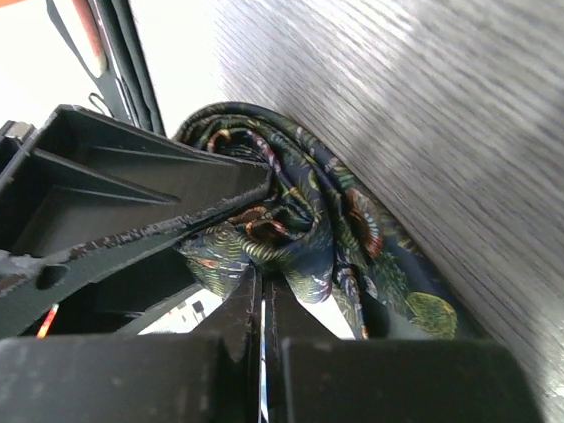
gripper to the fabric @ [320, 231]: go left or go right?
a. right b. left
a
